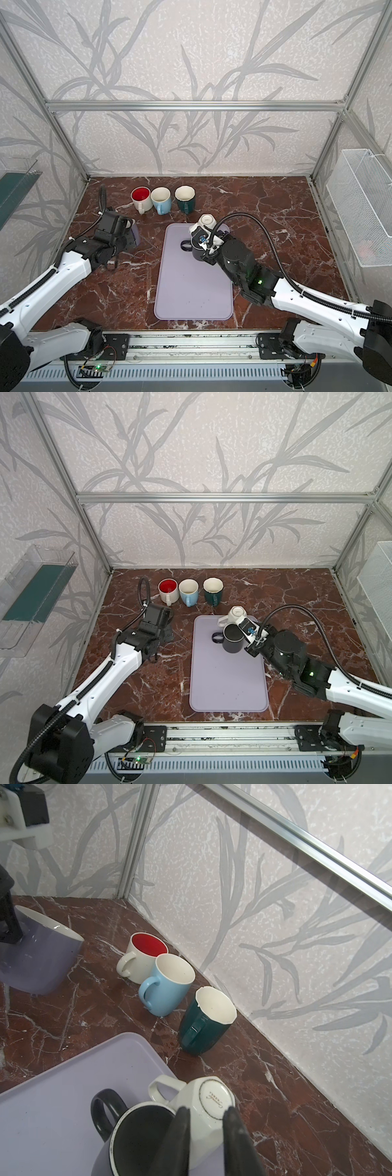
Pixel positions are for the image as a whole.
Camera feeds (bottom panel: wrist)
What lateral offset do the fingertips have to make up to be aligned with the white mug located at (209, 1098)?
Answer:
8mm right
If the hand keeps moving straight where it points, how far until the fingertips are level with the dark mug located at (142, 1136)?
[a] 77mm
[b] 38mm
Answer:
a
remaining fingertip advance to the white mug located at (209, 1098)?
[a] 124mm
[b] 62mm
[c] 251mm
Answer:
a
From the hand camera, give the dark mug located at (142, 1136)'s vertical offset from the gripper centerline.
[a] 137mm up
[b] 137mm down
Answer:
b
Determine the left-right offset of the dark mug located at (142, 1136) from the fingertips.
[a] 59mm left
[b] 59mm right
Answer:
a
